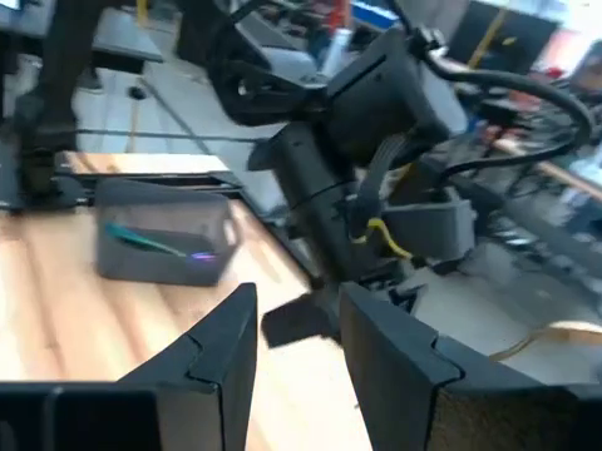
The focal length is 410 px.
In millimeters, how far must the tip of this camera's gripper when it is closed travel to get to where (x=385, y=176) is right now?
162

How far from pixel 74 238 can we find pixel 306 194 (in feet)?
1.43

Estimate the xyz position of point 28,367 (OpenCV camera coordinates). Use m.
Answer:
(-0.279, 0.146, 0.391)

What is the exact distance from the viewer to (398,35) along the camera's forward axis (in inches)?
9.94

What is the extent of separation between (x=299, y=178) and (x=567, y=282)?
3163 millimetres

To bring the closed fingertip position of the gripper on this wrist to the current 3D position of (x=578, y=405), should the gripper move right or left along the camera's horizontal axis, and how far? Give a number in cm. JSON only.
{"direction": "right", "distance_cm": 2.5}

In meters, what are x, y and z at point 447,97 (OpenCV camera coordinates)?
(0.091, -0.081, 0.265)

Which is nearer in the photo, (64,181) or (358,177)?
(358,177)

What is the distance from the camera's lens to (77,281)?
50.2 cm

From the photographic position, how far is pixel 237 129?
11.592ft

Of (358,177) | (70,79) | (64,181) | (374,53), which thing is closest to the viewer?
(374,53)

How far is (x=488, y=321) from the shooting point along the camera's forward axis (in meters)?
2.44

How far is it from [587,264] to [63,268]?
2.64 meters

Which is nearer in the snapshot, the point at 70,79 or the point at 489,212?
the point at 70,79

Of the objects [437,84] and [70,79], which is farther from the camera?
[70,79]

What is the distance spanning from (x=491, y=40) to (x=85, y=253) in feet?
9.11

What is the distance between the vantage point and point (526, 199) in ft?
8.68

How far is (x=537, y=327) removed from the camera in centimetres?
257.5

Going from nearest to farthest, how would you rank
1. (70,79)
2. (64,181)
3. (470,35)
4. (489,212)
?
1. (70,79)
2. (64,181)
3. (489,212)
4. (470,35)

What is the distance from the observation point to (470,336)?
2.25 meters

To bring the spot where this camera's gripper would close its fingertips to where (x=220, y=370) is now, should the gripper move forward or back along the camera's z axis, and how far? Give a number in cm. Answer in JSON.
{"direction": "back", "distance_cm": 4.9}

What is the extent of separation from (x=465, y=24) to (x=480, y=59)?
0.24m

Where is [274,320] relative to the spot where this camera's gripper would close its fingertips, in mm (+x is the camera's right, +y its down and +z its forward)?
(-17, 35, 123)

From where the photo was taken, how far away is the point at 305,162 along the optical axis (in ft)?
0.93

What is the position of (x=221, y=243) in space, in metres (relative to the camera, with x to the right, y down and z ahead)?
(-0.119, 0.027, 0.599)

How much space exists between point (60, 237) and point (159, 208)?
16.8 centimetres

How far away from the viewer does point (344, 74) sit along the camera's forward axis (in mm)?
268
